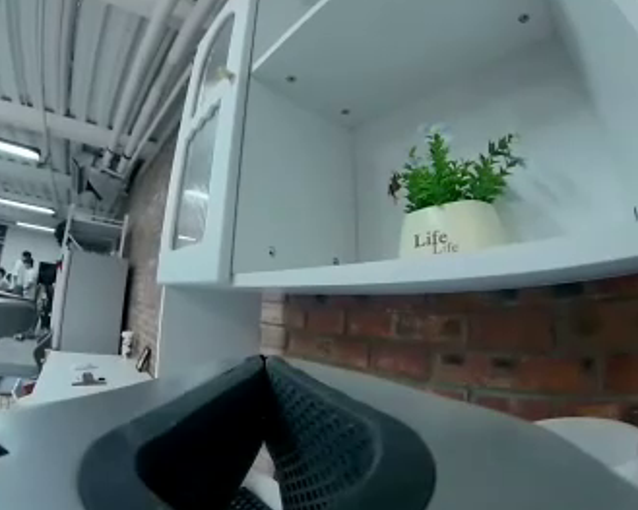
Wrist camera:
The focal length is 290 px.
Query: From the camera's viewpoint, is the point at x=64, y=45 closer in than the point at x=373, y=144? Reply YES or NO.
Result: NO
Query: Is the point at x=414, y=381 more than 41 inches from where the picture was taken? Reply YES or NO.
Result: NO
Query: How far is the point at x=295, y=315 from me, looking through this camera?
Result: Somewhere near 27.8 inches.
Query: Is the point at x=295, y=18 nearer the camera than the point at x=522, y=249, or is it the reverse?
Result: The point at x=522, y=249 is nearer the lens.
